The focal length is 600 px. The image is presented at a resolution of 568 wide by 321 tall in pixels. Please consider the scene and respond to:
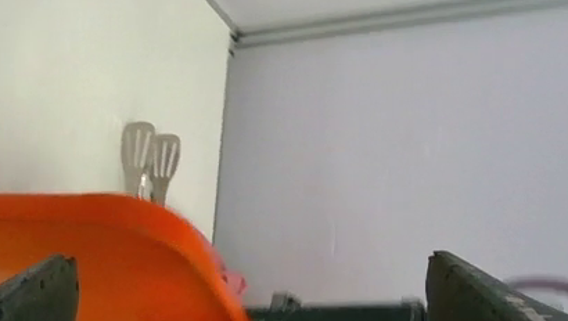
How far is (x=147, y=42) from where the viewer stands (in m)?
0.760

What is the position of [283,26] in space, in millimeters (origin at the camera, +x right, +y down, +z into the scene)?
(-3, -230, 1048)

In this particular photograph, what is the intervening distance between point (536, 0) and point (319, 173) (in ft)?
1.361

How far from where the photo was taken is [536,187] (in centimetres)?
84.8

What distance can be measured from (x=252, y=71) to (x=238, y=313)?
0.867 m

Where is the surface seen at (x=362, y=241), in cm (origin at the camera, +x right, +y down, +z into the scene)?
(11.7, 12.4, 91.1)

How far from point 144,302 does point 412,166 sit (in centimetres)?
74.2

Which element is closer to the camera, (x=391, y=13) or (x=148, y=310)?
(x=148, y=310)

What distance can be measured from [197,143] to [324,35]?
0.310m

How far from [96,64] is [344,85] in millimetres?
457

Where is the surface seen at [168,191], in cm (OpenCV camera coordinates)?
(-15.4, 4.2, 78.5)

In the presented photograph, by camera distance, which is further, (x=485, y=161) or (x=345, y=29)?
(x=345, y=29)

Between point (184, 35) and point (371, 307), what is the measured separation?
0.662 metres

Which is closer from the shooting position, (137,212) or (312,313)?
(137,212)

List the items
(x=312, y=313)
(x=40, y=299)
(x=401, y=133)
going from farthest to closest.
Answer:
(x=401, y=133), (x=312, y=313), (x=40, y=299)

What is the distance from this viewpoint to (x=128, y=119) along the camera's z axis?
2.328 feet

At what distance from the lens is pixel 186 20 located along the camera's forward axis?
33.84 inches

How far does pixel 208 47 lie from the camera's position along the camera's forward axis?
92.6 cm

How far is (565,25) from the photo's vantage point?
902mm

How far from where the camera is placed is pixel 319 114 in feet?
3.274

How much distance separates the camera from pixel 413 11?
0.974 meters

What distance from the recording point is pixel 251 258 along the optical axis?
964 mm

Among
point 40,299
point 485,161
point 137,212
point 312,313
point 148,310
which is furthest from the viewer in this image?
point 485,161
